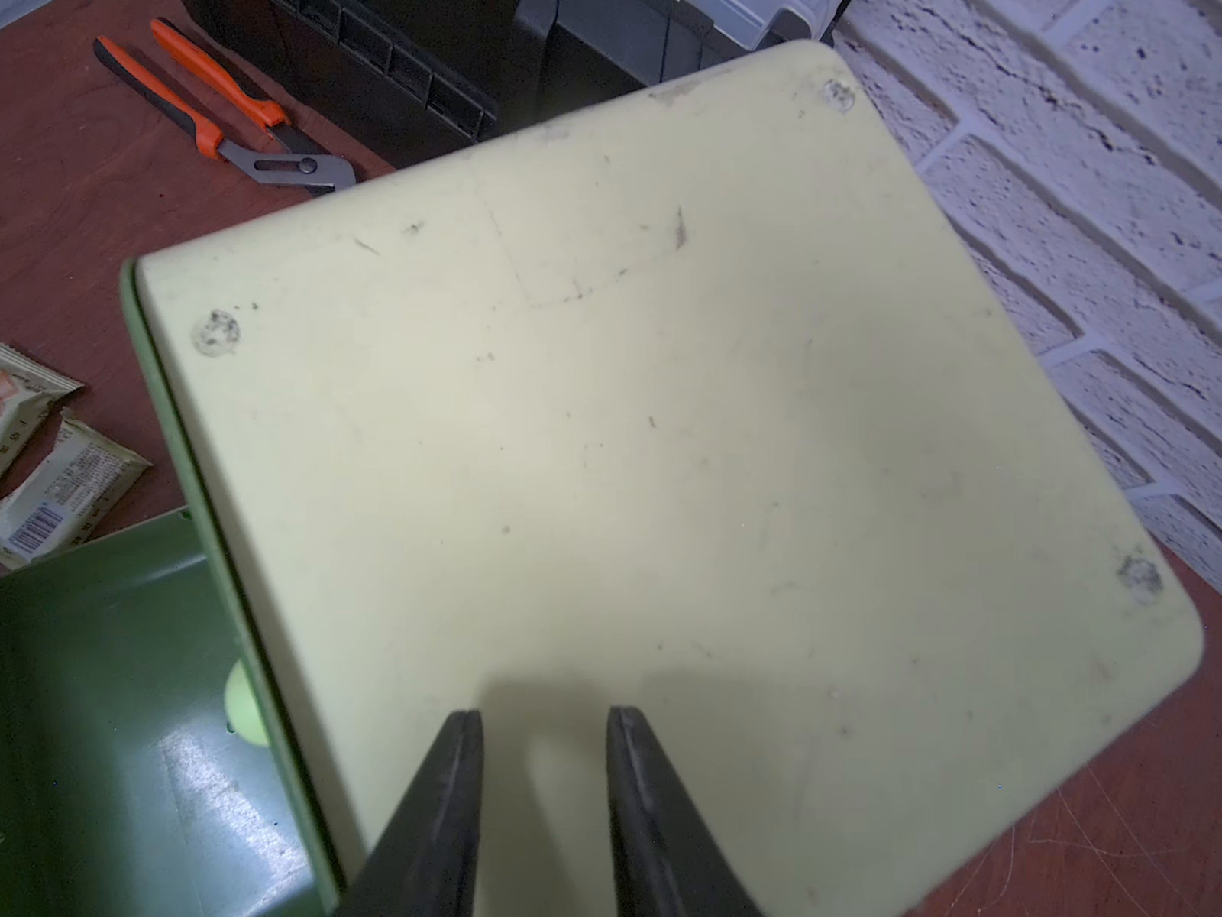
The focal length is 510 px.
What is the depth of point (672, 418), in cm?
12.0
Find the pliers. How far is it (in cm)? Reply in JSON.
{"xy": [210, 138], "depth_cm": 34.8}
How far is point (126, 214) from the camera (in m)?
0.335
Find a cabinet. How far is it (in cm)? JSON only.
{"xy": [635, 397], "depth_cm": 12.0}
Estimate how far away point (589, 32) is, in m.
0.217
